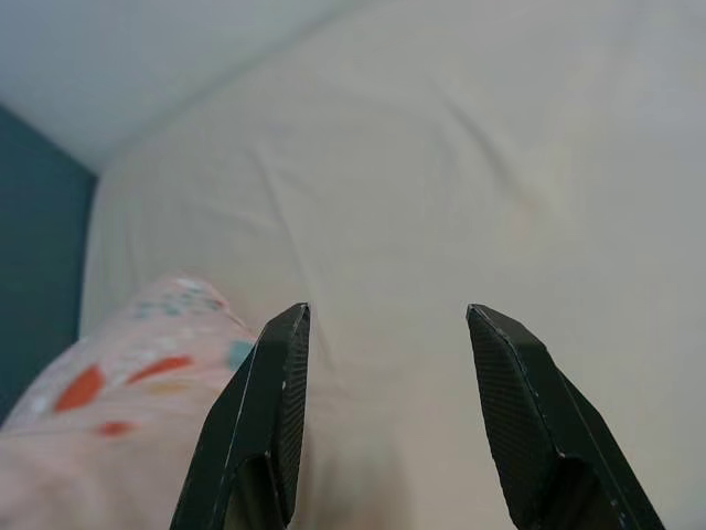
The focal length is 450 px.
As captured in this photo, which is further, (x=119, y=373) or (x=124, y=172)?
(x=124, y=172)

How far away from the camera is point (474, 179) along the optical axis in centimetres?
47.7

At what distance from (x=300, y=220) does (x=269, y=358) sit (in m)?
0.486

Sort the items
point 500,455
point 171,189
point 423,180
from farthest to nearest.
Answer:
point 171,189, point 423,180, point 500,455

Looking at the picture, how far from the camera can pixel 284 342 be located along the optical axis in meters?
0.088

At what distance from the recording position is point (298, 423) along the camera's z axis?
8.9 centimetres

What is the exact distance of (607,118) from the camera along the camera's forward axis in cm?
45.0

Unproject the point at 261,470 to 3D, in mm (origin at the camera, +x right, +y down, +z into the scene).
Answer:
(-14, 32, 68)

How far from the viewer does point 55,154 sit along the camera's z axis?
88.8 centimetres

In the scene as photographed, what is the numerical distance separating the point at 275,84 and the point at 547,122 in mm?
502

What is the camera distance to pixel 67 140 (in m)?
0.864

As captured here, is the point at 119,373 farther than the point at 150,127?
No

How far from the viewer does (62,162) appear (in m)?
0.900

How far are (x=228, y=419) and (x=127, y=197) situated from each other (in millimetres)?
862

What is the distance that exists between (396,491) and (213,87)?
780mm

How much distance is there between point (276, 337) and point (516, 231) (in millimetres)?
383

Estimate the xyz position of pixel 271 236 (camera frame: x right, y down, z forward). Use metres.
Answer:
(-0.104, -0.029, 0.571)

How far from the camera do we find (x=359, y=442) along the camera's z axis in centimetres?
38.9

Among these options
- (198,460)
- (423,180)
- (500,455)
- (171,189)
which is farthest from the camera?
(171,189)

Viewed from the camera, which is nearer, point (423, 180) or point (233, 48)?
point (423, 180)

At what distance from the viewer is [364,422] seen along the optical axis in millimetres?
396

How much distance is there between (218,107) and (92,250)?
1.156ft

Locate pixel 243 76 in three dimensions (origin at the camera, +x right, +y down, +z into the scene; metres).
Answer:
(-0.205, -0.341, 0.831)
